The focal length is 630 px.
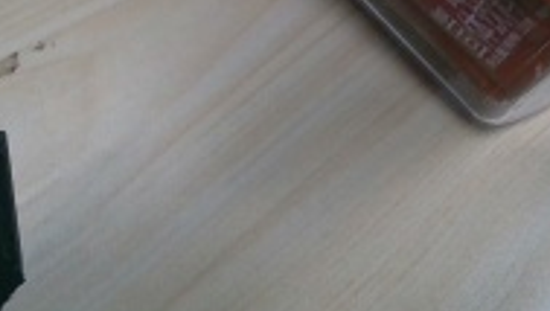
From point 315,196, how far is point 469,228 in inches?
1.39

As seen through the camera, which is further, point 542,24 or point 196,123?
point 196,123

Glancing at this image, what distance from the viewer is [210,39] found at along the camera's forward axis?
0.533 feet

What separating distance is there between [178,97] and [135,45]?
0.020 metres

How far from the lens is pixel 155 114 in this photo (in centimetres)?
15.2

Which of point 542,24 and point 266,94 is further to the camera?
point 266,94

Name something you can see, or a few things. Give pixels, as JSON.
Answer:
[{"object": "clear drawer", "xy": [528, 71]}]

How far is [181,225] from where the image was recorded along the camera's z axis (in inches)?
5.53

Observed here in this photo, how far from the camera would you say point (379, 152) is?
5.93 inches

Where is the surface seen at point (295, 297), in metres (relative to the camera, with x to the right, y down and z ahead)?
(0.004, 0.030, 0.135)

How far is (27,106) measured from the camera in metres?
0.151

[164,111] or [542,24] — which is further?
[164,111]

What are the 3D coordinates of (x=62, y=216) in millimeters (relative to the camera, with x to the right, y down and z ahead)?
(-47, 13, 140)

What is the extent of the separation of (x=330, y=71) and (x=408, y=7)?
0.086 feet

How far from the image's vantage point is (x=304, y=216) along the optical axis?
5.62 inches

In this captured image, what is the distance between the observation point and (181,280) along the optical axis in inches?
5.32

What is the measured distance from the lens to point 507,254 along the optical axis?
141mm

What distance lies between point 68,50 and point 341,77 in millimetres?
70
